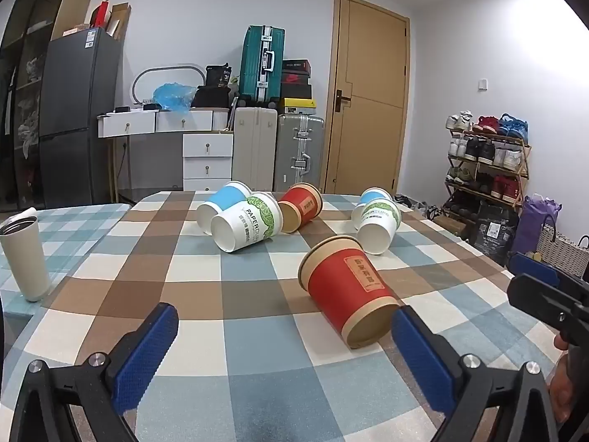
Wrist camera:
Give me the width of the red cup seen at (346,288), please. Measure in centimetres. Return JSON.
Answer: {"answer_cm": 6.0}
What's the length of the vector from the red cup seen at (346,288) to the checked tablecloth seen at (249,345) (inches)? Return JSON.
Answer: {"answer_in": 3.6}
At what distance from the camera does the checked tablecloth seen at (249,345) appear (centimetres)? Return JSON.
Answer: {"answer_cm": 19.6}
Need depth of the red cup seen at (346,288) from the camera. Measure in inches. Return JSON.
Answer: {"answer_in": 7.8}
